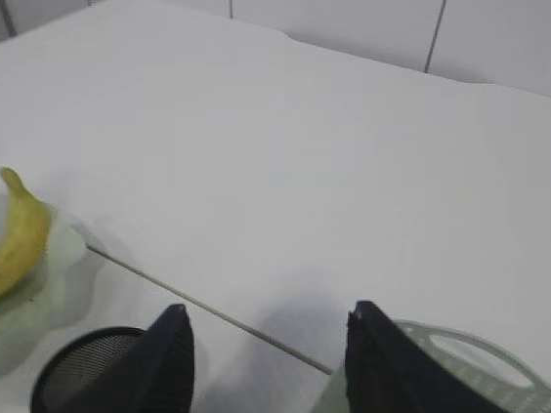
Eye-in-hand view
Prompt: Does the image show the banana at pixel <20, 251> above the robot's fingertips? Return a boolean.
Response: true

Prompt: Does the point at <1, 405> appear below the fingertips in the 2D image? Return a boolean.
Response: true

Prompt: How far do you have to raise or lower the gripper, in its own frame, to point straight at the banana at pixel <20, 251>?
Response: 13.7 centimeters down

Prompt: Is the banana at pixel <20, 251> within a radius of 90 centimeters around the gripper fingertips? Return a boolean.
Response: true

